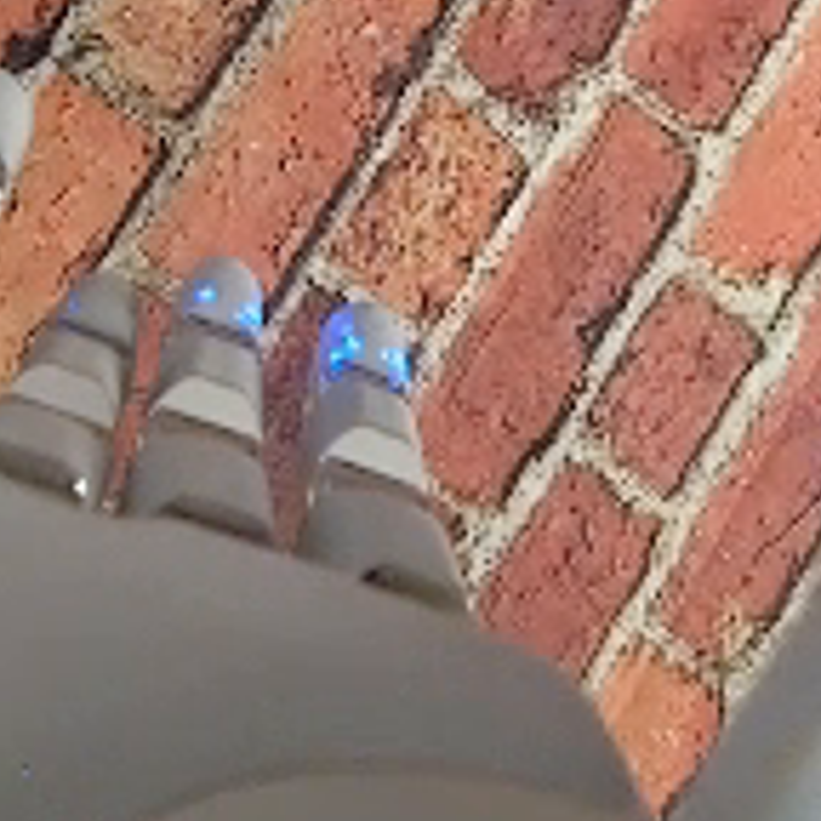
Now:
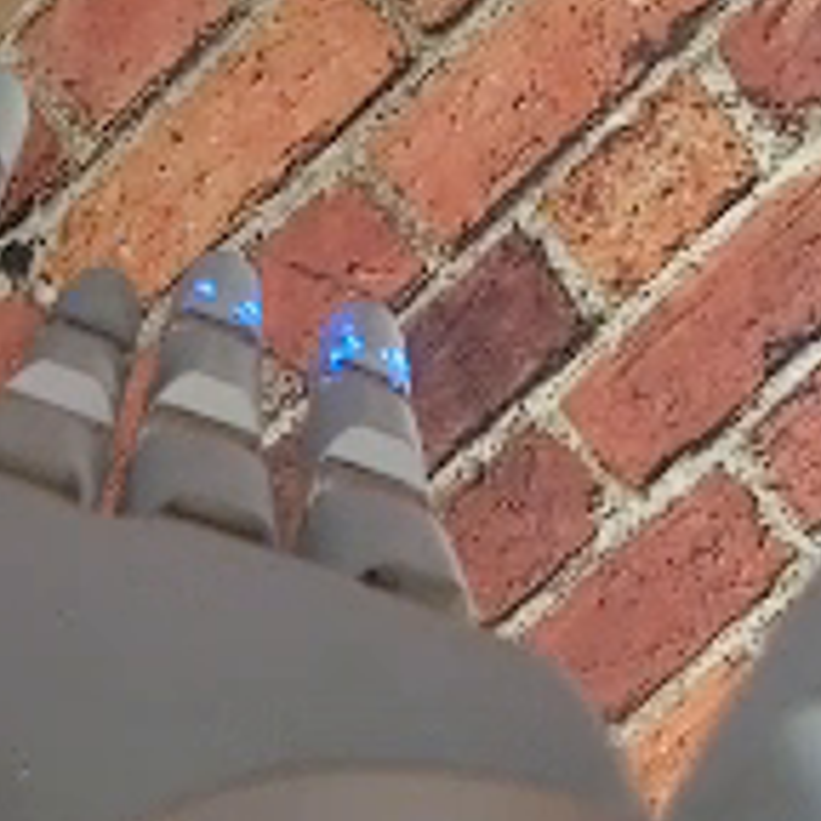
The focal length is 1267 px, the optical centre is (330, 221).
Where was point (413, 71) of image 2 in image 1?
[171, 159]
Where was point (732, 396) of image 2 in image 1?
[560, 386]
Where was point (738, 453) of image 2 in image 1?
[580, 441]
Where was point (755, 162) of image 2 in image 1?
[520, 156]
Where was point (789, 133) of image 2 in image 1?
[544, 121]
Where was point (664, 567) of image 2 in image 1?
[542, 577]
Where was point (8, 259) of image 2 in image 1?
out of view
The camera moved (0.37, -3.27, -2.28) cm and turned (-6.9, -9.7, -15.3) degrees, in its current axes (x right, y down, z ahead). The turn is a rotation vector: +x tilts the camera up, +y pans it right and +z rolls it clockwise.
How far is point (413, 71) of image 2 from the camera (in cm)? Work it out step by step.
Same point in image 1: (171, 159)
Lens distortion: small, but non-square pixels can throw off triangulation
Depth ≈ 56.5 cm
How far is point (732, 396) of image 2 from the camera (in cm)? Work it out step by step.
Same point in image 1: (560, 386)
Lens distortion: small, but non-square pixels can throw off triangulation
Depth ≈ 57.3 cm
